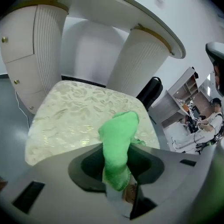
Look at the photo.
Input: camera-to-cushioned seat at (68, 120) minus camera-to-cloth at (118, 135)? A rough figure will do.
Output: 3 cm
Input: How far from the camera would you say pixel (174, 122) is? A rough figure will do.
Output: 120 cm
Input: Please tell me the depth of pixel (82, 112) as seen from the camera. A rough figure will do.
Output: 14 cm
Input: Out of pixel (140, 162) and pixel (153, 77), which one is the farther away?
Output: pixel (153, 77)
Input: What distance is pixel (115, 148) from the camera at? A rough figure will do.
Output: 8 cm
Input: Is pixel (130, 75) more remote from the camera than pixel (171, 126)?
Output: no
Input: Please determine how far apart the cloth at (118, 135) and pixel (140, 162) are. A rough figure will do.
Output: 5 cm
